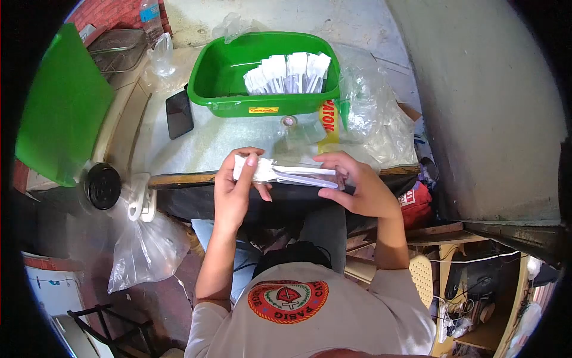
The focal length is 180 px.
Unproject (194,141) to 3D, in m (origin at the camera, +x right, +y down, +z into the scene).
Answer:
(-0.272, -0.114, 0.436)

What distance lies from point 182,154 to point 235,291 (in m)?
0.393

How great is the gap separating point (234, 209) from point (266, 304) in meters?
0.169

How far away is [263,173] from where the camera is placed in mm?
268

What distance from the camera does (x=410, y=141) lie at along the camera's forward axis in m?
0.443

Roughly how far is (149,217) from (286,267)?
41.5 cm

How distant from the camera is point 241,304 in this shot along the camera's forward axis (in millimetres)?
259

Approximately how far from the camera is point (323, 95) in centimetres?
39.7

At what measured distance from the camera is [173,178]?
403 mm

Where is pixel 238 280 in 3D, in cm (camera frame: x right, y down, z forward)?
(-16.2, 28.0, 46.0)

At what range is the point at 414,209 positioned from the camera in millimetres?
1004

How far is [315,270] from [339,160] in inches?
11.80

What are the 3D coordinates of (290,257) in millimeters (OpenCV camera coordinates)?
(-10, 205, 480)

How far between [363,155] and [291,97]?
0.227 meters

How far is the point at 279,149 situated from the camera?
45.1cm

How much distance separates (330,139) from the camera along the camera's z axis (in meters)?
0.475

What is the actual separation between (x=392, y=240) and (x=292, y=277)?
0.244 metres

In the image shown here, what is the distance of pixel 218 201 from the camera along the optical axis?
9.94 inches
